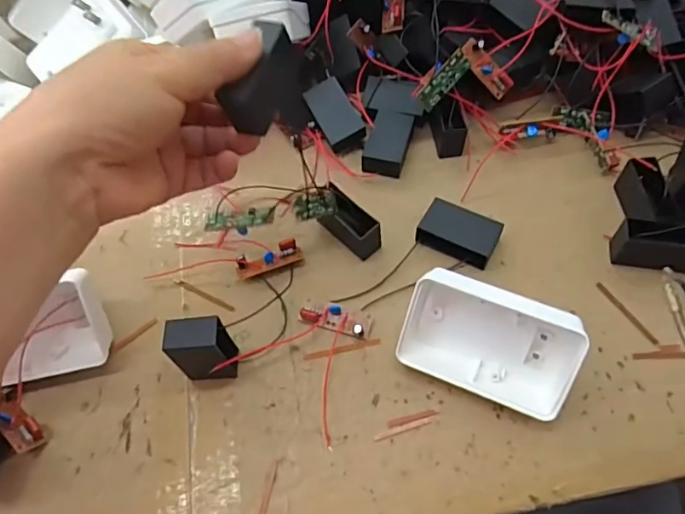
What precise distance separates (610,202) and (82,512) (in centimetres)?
37.4

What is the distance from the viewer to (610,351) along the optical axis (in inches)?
12.22

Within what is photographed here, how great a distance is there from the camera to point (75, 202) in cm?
21.0

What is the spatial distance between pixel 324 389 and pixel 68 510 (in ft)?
0.49

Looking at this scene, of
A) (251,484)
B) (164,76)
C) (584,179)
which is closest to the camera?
(164,76)

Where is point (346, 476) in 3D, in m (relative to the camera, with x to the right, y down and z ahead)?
(0.002, 0.117, 0.281)

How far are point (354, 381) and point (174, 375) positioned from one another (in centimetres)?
10.8

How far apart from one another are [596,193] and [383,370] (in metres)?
0.20

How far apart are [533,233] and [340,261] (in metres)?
0.13

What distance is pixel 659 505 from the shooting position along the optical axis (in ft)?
1.39

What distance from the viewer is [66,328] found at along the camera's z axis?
1.062ft

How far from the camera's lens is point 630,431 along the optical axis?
11.28 inches

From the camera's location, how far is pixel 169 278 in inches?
13.74

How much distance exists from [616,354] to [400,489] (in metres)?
0.15

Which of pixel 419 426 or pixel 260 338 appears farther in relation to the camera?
pixel 260 338

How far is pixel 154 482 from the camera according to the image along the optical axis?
28.5cm

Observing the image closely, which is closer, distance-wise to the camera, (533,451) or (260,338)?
(533,451)

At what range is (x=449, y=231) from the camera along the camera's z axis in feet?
1.11

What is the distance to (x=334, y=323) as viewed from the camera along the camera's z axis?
32.6 cm

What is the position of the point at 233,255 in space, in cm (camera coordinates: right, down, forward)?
(-7.3, -0.1, 35.6)

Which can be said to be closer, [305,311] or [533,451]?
[533,451]

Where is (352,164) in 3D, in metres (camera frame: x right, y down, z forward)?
(0.007, -0.069, 0.395)

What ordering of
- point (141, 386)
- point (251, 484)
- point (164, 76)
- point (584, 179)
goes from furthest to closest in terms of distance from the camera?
1. point (584, 179)
2. point (141, 386)
3. point (251, 484)
4. point (164, 76)
